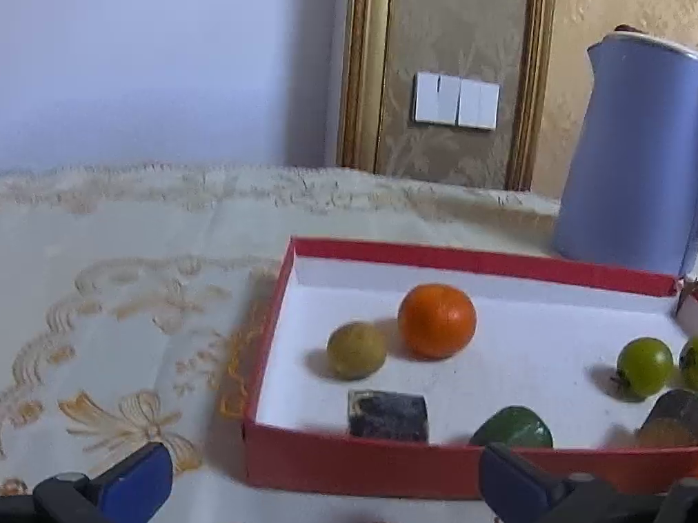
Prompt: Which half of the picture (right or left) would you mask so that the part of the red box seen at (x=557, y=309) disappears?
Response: Right

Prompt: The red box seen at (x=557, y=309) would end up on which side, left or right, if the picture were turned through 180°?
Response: Left

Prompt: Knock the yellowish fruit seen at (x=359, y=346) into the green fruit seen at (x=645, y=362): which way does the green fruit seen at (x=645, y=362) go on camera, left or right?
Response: Right

